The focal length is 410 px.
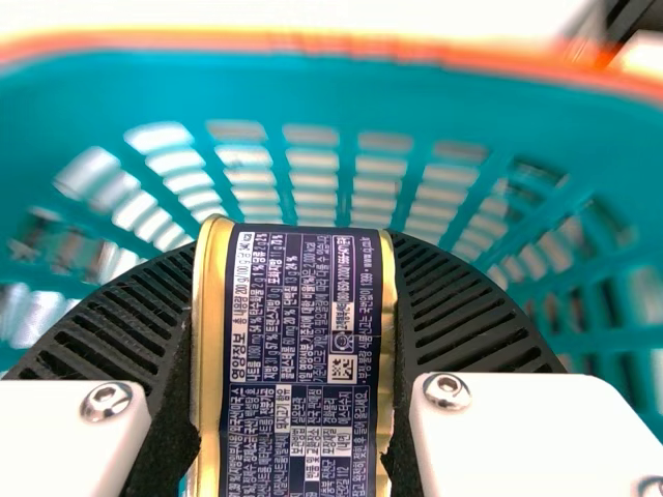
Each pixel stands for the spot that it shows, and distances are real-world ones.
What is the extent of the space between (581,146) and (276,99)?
127 mm

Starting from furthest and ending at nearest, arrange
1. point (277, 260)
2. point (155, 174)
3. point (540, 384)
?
1. point (155, 174)
2. point (277, 260)
3. point (540, 384)

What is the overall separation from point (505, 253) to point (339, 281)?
0.557 feet

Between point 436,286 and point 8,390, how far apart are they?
0.298ft

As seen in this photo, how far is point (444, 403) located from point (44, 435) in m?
0.062

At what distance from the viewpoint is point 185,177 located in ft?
0.693

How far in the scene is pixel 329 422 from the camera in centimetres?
9.8

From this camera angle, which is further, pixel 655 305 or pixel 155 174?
pixel 155 174

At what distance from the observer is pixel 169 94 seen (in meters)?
0.164

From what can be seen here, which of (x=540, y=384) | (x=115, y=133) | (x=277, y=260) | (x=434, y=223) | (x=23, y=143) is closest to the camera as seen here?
(x=540, y=384)

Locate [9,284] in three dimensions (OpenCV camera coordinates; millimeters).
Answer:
(-118, 16, 147)

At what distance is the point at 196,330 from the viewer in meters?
0.096

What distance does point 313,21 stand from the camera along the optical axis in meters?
0.269

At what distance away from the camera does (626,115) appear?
14.6 cm

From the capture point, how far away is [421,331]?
89mm

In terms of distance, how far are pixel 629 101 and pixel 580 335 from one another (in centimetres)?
10.3

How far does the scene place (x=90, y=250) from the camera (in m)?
0.186

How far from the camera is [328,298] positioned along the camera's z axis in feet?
0.332

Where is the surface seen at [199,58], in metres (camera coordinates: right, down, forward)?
(-0.050, -0.069, 0.152)

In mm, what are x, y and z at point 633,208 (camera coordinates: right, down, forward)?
(119, -13, 157)

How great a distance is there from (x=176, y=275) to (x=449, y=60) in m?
0.120

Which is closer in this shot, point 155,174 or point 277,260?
point 277,260
